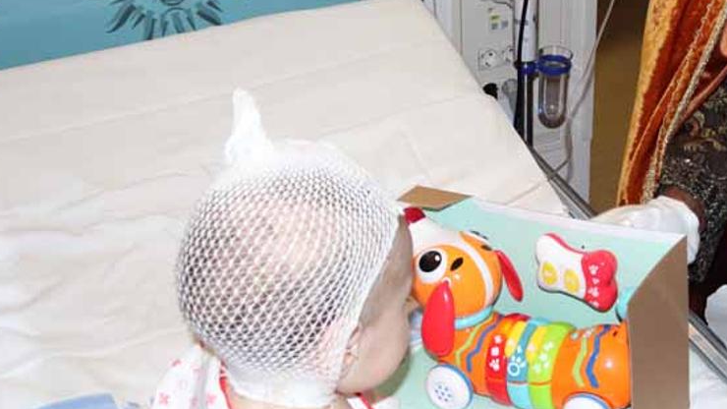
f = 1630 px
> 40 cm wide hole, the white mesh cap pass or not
Yep.
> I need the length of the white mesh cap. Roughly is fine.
25 cm.
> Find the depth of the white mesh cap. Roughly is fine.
135 cm.
